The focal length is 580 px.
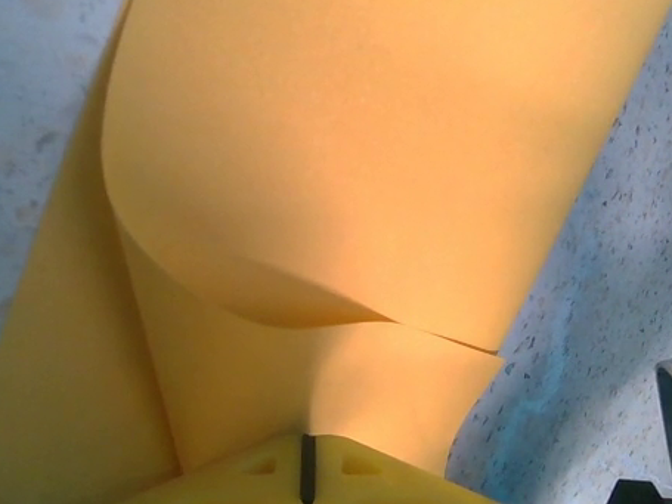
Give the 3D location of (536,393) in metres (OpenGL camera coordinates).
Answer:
(0.054, -0.038, -0.159)

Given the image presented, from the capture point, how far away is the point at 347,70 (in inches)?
3.03

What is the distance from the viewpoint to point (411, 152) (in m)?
0.09

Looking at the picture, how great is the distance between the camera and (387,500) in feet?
0.23

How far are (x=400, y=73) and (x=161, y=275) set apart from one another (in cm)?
4.5

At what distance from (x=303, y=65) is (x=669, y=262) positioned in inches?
7.36

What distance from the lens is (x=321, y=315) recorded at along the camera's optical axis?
0.09m

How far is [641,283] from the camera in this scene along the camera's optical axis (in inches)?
7.66

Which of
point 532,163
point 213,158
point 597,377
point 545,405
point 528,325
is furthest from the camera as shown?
point 597,377

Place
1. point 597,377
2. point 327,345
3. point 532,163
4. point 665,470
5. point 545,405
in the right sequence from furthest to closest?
point 665,470
point 597,377
point 545,405
point 532,163
point 327,345

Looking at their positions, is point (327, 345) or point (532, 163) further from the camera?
point (532, 163)

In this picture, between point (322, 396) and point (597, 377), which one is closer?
point (322, 396)

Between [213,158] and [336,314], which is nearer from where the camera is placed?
[213,158]

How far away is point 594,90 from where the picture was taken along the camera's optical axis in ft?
0.42

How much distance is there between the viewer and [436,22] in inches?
3.38

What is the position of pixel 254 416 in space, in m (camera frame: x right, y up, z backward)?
(-0.012, -0.024, -0.084)

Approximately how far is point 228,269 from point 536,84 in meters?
0.07

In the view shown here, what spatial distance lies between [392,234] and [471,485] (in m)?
0.09

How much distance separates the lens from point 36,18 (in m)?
0.05

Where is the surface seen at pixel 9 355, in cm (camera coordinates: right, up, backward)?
(-3.3, -1.0, -5.6)

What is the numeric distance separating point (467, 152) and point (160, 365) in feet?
0.21

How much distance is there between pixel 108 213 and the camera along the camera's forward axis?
59mm
